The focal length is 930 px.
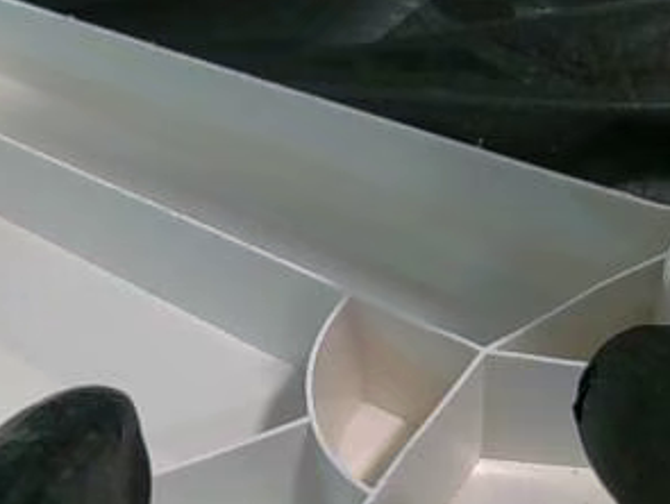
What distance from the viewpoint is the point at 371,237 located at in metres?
0.23

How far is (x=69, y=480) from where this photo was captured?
0.257ft

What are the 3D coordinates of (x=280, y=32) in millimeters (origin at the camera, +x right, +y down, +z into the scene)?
(-19, -74, 318)

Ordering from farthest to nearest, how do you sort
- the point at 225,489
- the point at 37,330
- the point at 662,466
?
1. the point at 37,330
2. the point at 225,489
3. the point at 662,466

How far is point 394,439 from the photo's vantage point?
0.634 ft

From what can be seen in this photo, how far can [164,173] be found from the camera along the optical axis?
0.844 feet

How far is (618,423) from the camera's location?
0.10 metres

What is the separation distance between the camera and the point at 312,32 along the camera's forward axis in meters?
0.32

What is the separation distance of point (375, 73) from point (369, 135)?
0.08 m

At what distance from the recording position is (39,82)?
0.29 meters

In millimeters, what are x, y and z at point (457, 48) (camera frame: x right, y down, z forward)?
(39, -65, 303)

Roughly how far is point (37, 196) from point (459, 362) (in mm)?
124

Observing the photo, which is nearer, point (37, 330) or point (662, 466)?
point (662, 466)

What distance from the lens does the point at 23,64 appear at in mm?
287

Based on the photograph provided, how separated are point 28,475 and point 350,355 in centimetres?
12.5

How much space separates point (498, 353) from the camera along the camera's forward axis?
174 millimetres

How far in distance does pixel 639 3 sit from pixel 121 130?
17.2cm

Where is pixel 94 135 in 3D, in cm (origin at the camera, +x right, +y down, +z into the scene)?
(-7.1, -3.4, 27.3)

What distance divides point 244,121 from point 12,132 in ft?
0.26

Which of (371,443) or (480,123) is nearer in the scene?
(371,443)

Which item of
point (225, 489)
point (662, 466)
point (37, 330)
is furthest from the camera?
point (37, 330)

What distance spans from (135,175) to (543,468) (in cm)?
13.7
